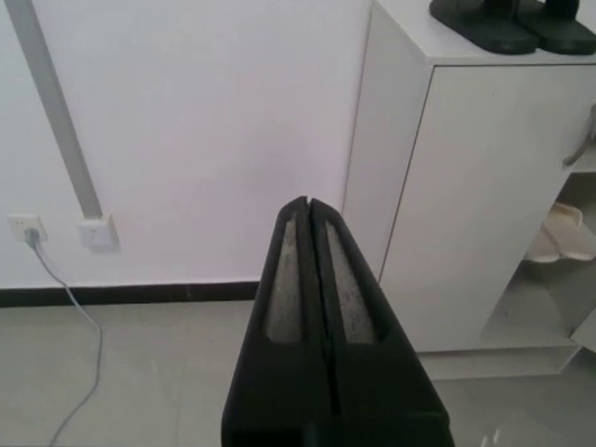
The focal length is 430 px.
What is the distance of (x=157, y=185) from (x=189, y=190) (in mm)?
74

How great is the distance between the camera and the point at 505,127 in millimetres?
604

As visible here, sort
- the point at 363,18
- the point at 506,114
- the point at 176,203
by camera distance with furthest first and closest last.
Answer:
the point at 176,203
the point at 363,18
the point at 506,114

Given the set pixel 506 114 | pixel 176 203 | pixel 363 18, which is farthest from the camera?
pixel 176 203

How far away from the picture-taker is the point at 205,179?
3.133 ft

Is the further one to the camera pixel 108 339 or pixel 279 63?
pixel 108 339

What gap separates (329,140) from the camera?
0.928 meters

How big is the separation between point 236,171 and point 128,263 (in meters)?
0.407

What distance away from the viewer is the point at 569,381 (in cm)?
112.4

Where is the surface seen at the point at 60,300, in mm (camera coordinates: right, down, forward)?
(-666, 215, 1142)

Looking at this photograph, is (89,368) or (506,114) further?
(89,368)

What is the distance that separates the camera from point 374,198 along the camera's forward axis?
2.552 ft

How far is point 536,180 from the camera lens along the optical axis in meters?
0.679

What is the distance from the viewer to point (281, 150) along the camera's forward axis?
93.1cm

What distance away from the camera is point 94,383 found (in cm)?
100.5

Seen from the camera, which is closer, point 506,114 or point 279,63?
point 506,114

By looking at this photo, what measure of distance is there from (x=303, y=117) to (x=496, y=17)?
0.397 m

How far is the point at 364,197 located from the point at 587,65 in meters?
0.398

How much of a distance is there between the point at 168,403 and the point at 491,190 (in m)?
0.833

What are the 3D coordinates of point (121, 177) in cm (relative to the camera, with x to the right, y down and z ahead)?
(-39.5, -10.1, 92.7)

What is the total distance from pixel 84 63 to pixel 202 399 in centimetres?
77.5

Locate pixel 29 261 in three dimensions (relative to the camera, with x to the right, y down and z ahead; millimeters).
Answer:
(-696, 98, 1051)

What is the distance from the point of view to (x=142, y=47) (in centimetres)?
76.6
